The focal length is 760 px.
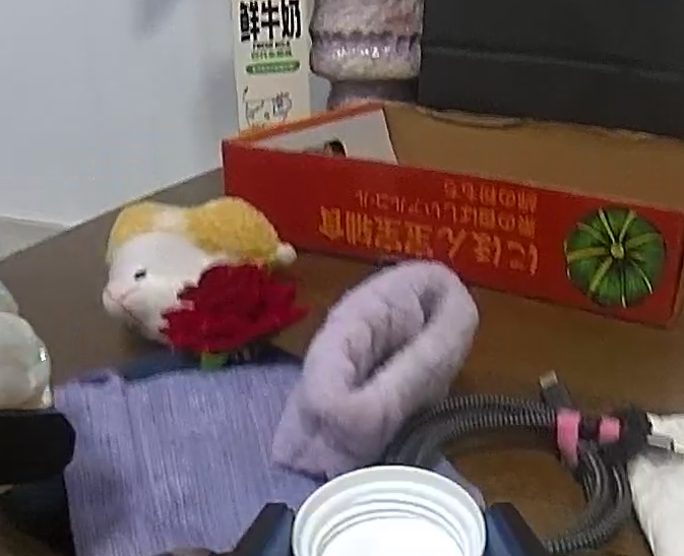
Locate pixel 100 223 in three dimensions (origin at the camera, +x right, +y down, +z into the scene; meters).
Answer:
(-0.203, -0.048, 0.615)

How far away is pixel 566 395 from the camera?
1.006 ft

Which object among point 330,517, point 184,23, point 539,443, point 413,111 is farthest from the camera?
point 184,23

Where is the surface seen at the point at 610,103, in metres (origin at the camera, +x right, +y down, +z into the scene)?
(0.227, -0.153, 0.610)

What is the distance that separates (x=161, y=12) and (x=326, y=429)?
832 millimetres

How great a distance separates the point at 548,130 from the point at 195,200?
313mm

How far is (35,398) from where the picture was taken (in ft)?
0.598

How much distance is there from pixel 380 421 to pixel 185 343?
0.319ft

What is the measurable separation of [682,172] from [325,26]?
1.162ft

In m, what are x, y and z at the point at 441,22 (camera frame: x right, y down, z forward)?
(0.089, -0.237, 0.668)

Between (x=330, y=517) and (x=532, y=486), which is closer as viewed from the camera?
(x=330, y=517)

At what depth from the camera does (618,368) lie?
35.8 cm

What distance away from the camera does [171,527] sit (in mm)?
235

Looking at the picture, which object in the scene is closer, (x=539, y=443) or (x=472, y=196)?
(x=539, y=443)

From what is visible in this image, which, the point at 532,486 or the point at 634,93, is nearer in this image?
the point at 532,486

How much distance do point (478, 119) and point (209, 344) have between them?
0.437 metres

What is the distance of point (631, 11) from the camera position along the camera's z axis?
57.6cm

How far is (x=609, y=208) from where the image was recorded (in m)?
0.392

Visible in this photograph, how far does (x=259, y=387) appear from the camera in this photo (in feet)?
0.951

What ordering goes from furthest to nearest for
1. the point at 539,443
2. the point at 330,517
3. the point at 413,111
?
the point at 413,111, the point at 539,443, the point at 330,517

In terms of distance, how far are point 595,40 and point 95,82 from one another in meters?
0.713

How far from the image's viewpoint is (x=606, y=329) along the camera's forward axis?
0.398m

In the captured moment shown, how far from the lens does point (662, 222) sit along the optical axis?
1.241 ft
